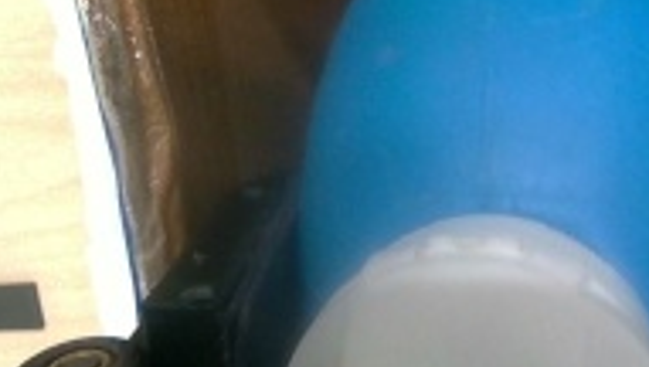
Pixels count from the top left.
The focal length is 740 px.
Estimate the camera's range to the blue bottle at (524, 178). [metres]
0.071 metres
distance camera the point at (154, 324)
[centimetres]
7.1 centimetres
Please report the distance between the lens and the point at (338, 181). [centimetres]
8.1 centimetres
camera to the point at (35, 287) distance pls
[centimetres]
34.2 centimetres
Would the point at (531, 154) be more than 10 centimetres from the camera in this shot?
no
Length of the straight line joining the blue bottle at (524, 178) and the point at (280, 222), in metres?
0.030 metres
